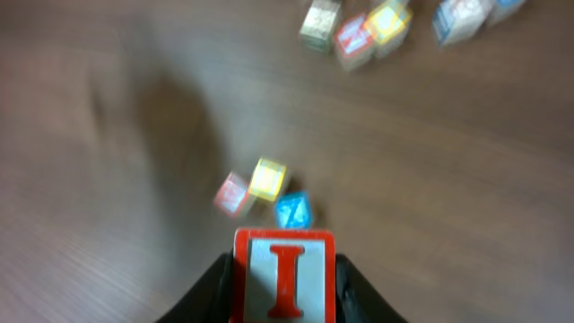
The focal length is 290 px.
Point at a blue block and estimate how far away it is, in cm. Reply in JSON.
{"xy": [293, 213], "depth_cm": 27.2}
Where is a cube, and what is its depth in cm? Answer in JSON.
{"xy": [461, 14], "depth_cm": 25.7}
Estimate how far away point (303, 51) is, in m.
0.32
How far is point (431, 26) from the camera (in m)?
0.29
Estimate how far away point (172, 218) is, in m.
0.34
